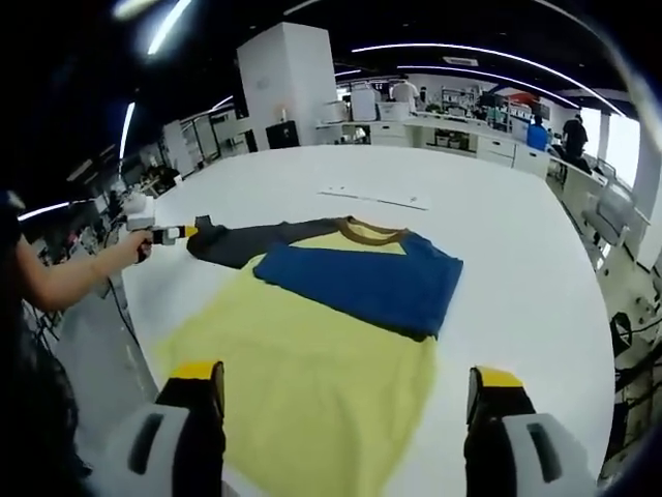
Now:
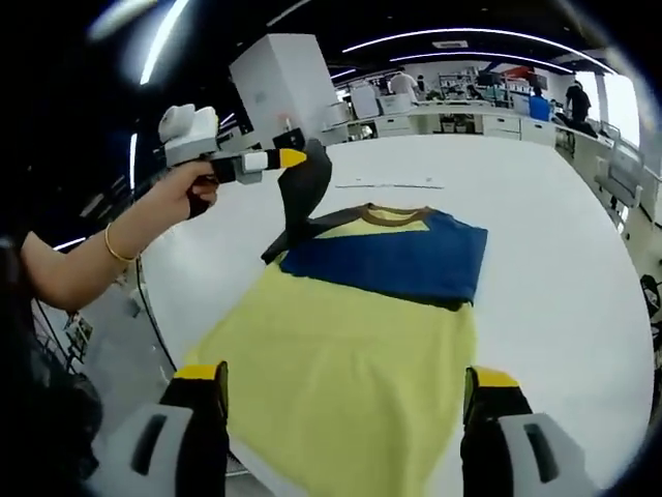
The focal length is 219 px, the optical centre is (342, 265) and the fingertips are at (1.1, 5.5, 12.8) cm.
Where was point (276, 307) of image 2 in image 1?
[246, 313]
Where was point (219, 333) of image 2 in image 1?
[190, 330]
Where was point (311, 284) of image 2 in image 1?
[282, 294]
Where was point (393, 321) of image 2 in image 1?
[358, 345]
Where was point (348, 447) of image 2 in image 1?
[307, 460]
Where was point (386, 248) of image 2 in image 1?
[360, 268]
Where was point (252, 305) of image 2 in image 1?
[224, 307]
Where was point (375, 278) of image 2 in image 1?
[346, 297]
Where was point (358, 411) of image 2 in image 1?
[318, 428]
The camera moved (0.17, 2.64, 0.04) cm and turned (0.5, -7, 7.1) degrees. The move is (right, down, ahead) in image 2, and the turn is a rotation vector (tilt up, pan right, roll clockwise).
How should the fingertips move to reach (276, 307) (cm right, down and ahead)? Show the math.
Same point in image 1: (246, 313)
Lens distortion: too large to triangulate
Estimated depth ≈ 30.1 cm
Right of the camera ≈ -9.5 cm
Down from the camera ≈ 6.0 cm
Offset = (right, down, depth) - fingertips = (-9.5, 6.0, 30.1) - (1.1, 5.5, 12.8) = (-10.6, 0.5, 17.3) cm
If I closed now, would that point be between the fingertips? no
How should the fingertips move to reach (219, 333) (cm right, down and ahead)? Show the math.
Same point in image 1: (190, 330)
Lens distortion: too large to triangulate
Estimated depth ≈ 29.1 cm
Right of the camera ≈ -19.2 cm
Down from the camera ≈ 10.8 cm
Offset = (right, down, depth) - fingertips = (-19.2, 10.8, 29.1) - (1.1, 5.5, 12.8) = (-20.3, 5.3, 16.3) cm
If I closed now, would that point be between the fingertips? no
